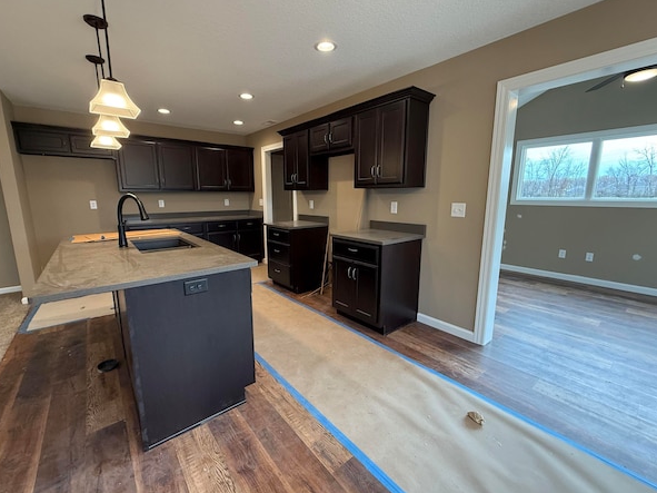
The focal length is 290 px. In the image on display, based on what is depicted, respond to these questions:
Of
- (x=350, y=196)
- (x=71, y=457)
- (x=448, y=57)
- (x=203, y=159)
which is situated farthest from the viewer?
(x=203, y=159)

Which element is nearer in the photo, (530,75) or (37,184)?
(530,75)

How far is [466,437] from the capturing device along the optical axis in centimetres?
158

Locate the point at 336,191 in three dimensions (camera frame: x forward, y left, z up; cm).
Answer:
(392, -11, 75)

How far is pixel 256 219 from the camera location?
17.9ft

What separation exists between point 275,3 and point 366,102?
1.27 metres

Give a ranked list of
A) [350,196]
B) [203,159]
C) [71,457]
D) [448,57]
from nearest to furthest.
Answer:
1. [71,457]
2. [448,57]
3. [350,196]
4. [203,159]

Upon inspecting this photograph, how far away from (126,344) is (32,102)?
3980mm

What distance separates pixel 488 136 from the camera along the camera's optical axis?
2.36 metres

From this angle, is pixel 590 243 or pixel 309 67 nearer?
pixel 309 67

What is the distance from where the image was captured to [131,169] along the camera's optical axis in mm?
4362

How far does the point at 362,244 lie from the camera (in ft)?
8.94

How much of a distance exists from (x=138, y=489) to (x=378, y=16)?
2996 mm

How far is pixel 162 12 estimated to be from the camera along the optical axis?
6.17 ft

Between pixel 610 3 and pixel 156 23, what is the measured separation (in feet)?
9.76

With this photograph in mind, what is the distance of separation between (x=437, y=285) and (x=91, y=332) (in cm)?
341

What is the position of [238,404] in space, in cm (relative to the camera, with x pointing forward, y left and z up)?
(183, 58, -101)

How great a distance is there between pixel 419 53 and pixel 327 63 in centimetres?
82

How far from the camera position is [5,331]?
2770 millimetres

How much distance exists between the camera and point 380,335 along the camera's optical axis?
8.96 feet

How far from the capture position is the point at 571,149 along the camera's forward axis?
439cm

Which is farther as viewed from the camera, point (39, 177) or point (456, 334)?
point (39, 177)

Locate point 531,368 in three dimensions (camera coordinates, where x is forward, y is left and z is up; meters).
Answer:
(2.22, -1.57, -0.94)
